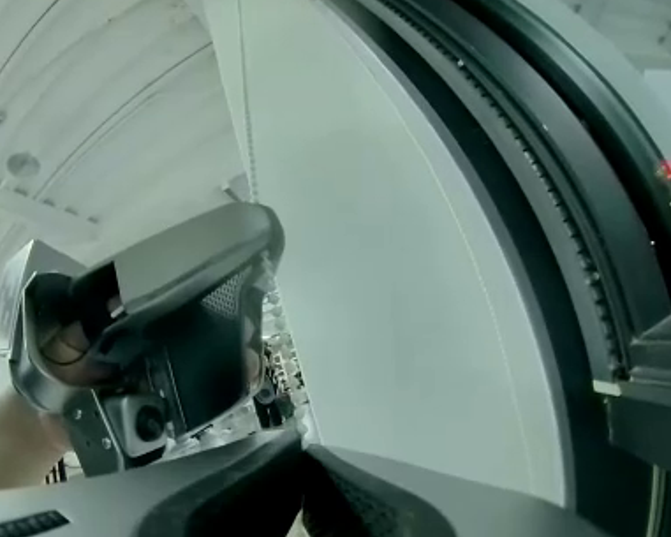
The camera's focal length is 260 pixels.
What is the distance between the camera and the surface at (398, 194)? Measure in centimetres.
28.2 centimetres or so.
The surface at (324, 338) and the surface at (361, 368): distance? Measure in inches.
About 1.9 inches.
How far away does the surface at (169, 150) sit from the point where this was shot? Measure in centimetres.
About 159.9 centimetres from the camera.
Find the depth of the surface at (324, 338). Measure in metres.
Approximately 0.258 metres.
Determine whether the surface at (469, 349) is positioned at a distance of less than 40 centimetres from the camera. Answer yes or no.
yes
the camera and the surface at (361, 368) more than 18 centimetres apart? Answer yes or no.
yes
